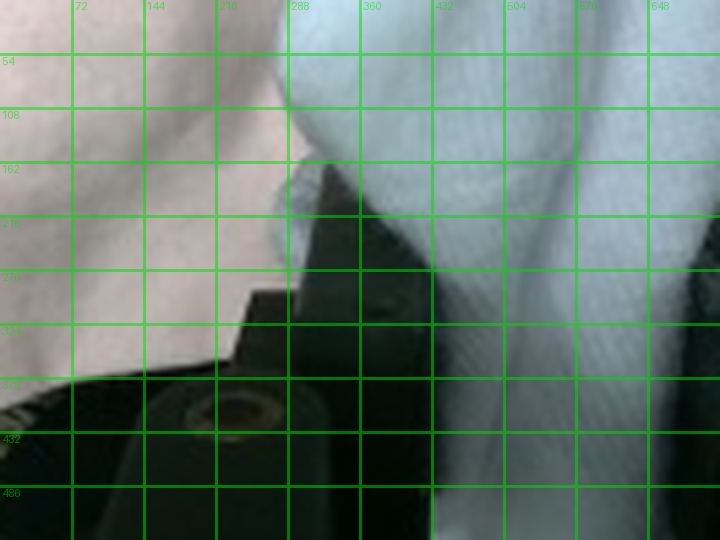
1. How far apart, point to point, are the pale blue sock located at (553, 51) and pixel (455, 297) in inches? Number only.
0.7
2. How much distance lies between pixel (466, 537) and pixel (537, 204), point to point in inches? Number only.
1.0
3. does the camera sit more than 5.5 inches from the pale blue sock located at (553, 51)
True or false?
False.
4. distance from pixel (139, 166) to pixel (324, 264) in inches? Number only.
4.2
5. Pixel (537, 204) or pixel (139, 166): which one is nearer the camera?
pixel (537, 204)
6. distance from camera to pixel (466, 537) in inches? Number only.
3.3
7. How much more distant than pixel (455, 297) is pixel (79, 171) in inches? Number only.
3.9
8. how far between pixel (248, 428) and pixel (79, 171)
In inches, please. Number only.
4.7
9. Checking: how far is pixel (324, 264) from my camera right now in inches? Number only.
3.2
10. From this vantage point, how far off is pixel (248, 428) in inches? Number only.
2.8
